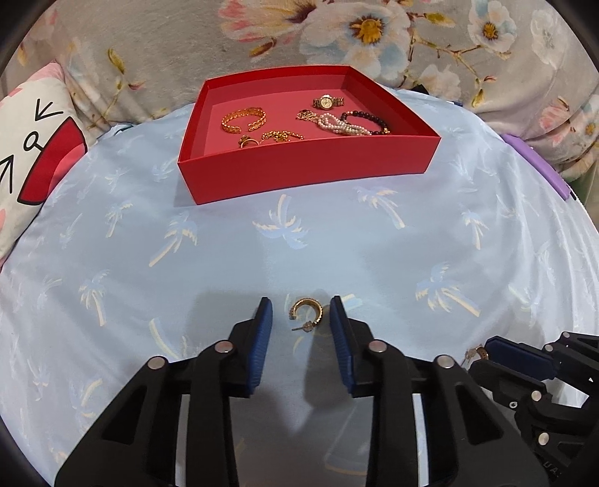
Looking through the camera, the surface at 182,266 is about fifteen centimetres away.
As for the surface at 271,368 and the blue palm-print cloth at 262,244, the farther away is the blue palm-print cloth at 262,244.
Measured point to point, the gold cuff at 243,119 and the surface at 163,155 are twelve centimetres apart.
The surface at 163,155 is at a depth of twenty-four centimetres.
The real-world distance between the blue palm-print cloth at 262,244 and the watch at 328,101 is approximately twenty-five centimetres.
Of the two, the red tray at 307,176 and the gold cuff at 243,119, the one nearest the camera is the red tray.
